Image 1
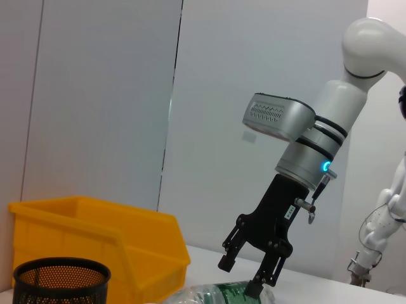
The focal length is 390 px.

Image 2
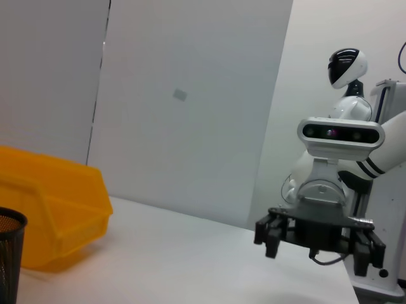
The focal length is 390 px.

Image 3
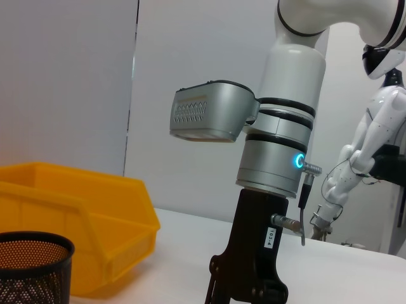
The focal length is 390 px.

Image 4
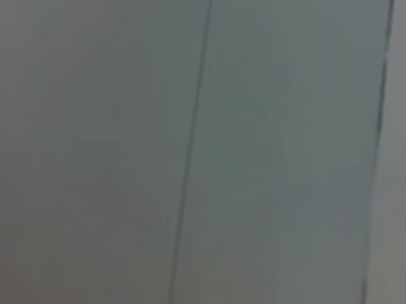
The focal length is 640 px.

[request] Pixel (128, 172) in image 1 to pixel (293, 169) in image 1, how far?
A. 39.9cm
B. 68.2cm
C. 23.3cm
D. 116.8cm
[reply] A. 39.9cm
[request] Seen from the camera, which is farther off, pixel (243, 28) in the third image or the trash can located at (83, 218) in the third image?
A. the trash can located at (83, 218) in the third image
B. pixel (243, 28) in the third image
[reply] B. pixel (243, 28) in the third image
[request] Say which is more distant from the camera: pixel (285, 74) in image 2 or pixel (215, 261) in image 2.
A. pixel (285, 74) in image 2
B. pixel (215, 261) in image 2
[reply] A. pixel (285, 74) in image 2
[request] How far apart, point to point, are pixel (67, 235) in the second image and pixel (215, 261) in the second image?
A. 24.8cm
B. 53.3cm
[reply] A. 24.8cm
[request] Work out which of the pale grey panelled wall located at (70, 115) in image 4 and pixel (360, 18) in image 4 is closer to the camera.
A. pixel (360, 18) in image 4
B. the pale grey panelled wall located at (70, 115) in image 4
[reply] B. the pale grey panelled wall located at (70, 115) in image 4
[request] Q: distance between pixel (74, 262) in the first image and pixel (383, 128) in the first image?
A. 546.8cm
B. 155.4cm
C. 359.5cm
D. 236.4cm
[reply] D. 236.4cm
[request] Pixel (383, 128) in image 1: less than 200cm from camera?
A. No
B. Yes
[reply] A. No
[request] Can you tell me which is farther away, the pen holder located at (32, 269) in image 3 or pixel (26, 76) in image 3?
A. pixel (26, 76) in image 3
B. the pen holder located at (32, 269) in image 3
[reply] A. pixel (26, 76) in image 3
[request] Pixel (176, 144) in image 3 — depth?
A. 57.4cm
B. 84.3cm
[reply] B. 84.3cm
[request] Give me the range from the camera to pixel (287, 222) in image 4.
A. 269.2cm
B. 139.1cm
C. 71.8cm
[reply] C. 71.8cm
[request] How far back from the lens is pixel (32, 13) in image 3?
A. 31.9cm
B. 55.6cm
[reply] B. 55.6cm
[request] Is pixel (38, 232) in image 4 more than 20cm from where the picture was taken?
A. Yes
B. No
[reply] A. Yes
